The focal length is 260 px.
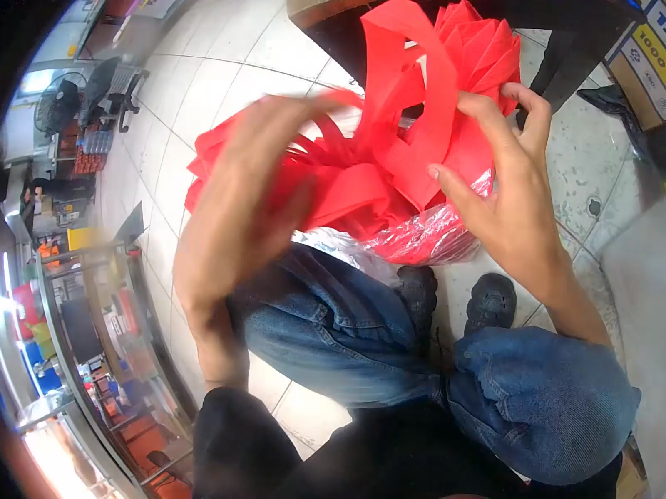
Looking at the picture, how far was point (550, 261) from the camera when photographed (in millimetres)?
127

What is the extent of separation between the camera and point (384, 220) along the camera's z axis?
23.7cm

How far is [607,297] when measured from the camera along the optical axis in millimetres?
329

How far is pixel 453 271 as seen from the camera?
0.523 metres

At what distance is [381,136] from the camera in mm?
207

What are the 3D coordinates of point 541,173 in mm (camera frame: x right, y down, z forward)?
(140, -55, 126)

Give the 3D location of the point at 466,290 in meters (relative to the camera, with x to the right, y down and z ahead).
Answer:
(0.294, 0.090, 0.508)

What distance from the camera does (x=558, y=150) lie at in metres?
0.365

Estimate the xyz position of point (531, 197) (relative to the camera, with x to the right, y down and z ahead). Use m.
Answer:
(0.122, -0.035, 0.122)

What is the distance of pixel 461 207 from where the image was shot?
0.174 m

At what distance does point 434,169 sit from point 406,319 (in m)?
0.327

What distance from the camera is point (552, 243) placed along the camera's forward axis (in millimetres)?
126

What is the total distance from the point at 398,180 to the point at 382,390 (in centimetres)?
32.4

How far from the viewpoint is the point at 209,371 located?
0.272m
